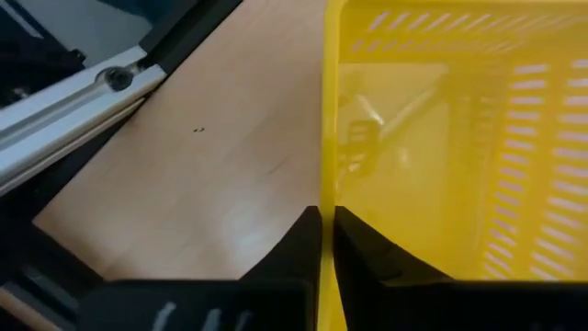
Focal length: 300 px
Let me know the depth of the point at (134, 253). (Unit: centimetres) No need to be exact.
16
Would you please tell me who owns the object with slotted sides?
I'm afraid the photo can't tell me who owns it.
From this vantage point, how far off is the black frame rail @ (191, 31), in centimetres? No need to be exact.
14
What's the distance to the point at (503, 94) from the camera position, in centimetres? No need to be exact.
15
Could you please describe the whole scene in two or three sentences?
A yellow plastic container with slotted sides fills the right side of the view, next to a light brown, wood-like surface. Dark gripper fingers reach in from the bottom and meet at the container's edge. On the left there are black frame pieces and a silver metal rail.
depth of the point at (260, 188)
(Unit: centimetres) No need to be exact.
16
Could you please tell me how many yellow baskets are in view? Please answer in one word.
One
